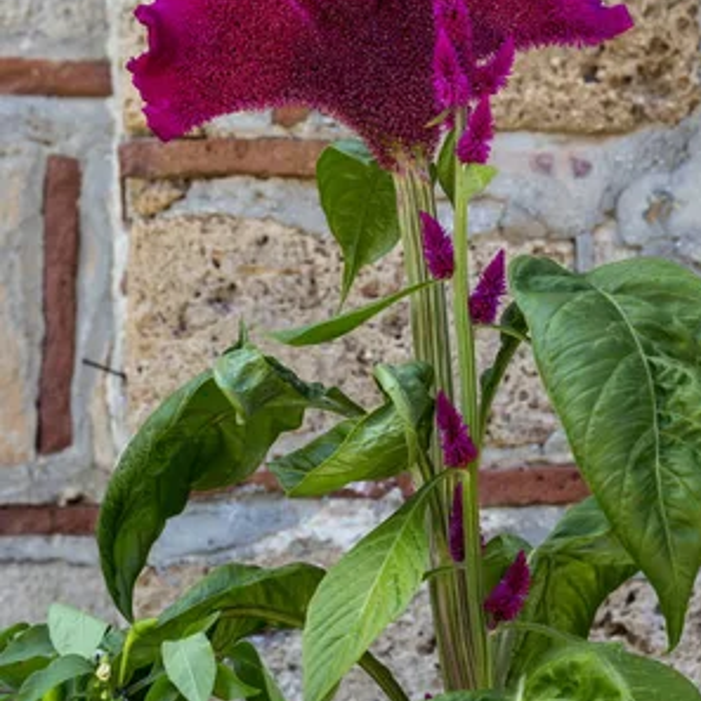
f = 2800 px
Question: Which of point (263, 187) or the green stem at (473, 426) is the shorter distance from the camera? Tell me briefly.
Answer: Should be the green stem at (473, 426).

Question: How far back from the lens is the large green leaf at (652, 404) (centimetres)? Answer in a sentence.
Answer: I'd say 127 cm.

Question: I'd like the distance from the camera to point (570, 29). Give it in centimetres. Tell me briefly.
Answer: Depth: 141 cm.

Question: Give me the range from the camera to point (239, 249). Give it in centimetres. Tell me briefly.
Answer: About 183 cm.

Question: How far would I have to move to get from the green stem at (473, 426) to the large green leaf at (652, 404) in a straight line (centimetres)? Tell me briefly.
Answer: Close to 13 cm.

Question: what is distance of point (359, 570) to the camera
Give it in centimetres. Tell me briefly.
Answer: Maybe 128 cm.

